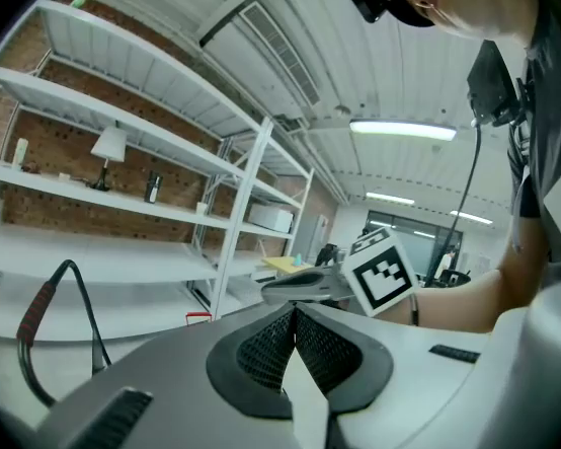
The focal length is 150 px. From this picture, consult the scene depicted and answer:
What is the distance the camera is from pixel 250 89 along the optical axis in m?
1.556

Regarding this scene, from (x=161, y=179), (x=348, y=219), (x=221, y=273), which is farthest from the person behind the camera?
(x=348, y=219)

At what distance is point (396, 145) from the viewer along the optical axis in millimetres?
2096

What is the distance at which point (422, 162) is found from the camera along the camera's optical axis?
84.11 inches

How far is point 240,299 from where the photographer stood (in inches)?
68.51

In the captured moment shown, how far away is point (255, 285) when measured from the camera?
2.280m

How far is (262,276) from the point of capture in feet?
9.514

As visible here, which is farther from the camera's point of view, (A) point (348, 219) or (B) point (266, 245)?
(A) point (348, 219)

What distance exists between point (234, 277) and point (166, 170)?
174.8 centimetres

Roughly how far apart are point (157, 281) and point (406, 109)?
3.138 metres

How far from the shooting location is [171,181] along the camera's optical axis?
137.5 cm

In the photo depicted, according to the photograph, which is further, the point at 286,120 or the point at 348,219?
the point at 348,219

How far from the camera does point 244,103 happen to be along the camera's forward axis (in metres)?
1.745

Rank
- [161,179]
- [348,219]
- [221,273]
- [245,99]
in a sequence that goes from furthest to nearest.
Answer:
[348,219]
[245,99]
[221,273]
[161,179]

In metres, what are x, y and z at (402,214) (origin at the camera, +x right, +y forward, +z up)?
(4.333, 4.538, 0.378)

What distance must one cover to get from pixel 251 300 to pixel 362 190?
184.20 inches

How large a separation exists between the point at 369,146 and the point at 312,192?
172.9 centimetres

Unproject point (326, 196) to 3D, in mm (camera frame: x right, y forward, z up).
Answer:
(1457, 4690, 908)

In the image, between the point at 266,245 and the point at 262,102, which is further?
the point at 266,245

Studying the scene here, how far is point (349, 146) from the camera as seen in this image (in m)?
2.701

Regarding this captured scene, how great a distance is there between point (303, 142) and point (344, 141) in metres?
0.854

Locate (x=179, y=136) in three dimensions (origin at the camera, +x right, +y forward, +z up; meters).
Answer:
(-1.035, 1.299, 0.896)

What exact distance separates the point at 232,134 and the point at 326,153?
8.186 ft
